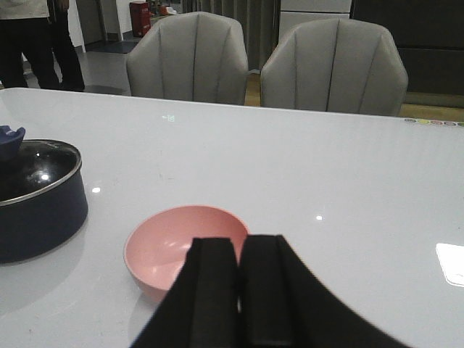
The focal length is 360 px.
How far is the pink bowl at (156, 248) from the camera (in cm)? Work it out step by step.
Physical size ≈ 12.7 cm
Edges: (131, 272), (235, 216)
Apparent size = √((235 − 131)² + (272 − 216)²) = 118 px
Distance = focal length × physical size / apparent size = 360 × 12.7 / 118 = 38.7 cm
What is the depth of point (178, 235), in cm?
42.6
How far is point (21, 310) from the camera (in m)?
0.375
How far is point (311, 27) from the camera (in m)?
1.232
